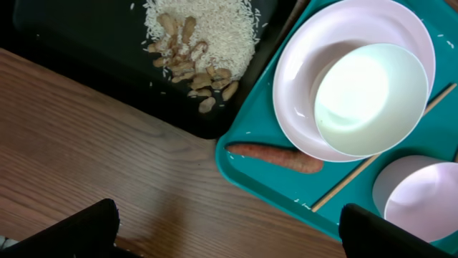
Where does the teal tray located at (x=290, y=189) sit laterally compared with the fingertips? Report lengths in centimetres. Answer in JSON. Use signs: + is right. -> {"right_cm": 8.6}
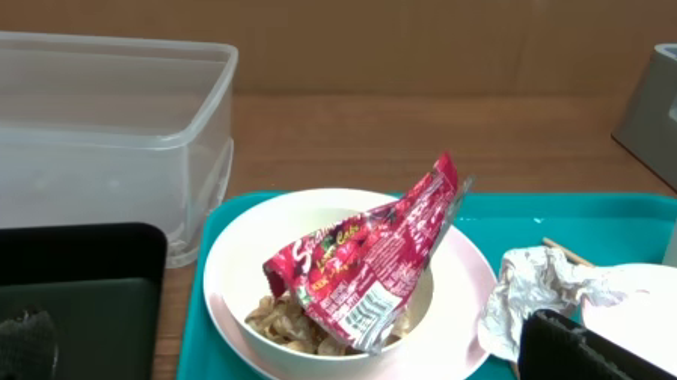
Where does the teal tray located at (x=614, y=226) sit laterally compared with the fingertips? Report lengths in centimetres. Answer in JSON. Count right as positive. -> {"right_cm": 26.4}
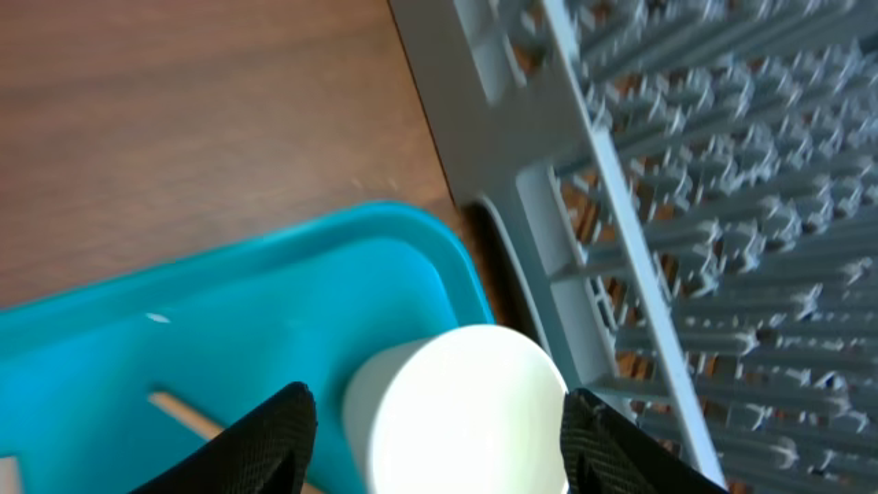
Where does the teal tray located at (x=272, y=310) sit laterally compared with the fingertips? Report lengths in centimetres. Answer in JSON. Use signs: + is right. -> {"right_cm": -7.8}
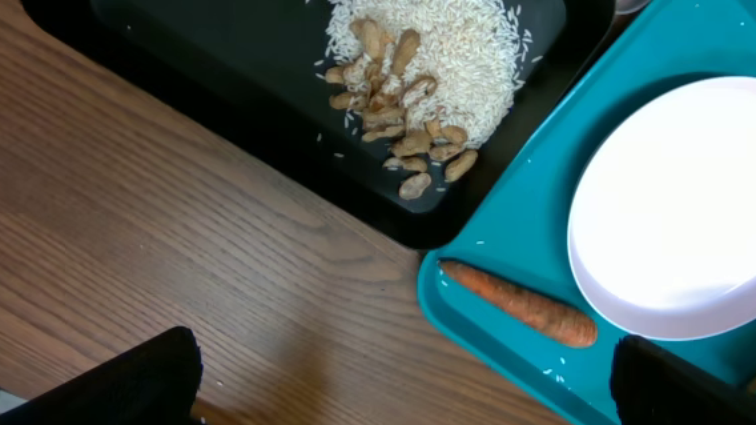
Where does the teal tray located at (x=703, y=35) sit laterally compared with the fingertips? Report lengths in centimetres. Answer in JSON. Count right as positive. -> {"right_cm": 18.8}
